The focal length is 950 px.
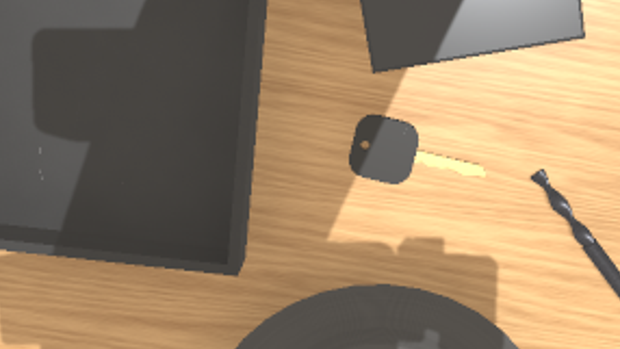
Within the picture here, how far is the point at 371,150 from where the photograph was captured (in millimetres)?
405

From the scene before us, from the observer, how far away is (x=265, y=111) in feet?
1.341

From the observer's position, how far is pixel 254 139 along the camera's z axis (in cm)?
40.8

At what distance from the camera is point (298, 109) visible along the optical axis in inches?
16.04

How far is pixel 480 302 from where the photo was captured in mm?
422

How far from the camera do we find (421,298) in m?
0.404

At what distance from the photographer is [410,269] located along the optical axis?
0.421 meters
